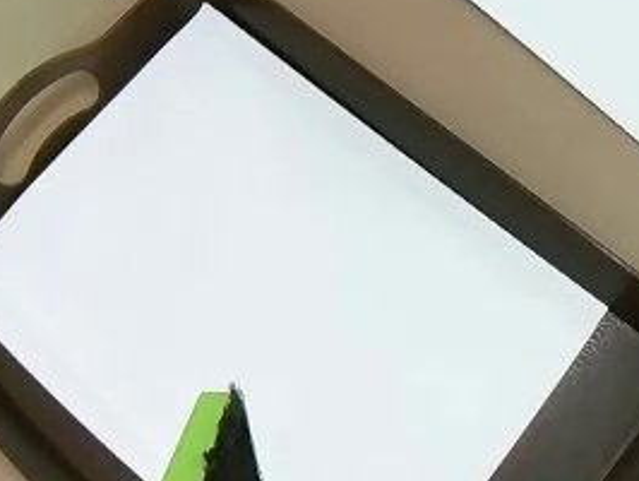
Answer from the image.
Query: Tell me the distance between the surface at (46,140) and the surface at (630,198).
Result: approx 345 millimeters
Query: What's the depth to the surface at (630,198)?
Result: I'd estimate 461 millimeters.
Query: how far away is the surface at (159,232) from the camera in this shot
Result: Somewhere near 485 millimeters.
Query: The surface at (503,20) from the surface at (159,232), distance?
Result: They're about 237 millimeters apart.
Query: How distant is the surface at (303,13) from the surface at (299,212)?
Result: Somewhere around 128 millimeters.
Query: How far off is the surface at (339,268) from whoever took this picture?
Result: About 467 millimeters.
Query: How far from the camera would you say the surface at (299,212) is?
Result: Roughly 478 millimeters.
Query: How much distance separates the camera from the surface at (46,140)?
Result: 509 millimeters from the camera.
